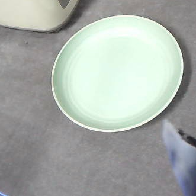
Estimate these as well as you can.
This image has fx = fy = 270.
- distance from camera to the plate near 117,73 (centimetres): 41.4
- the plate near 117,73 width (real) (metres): 0.196
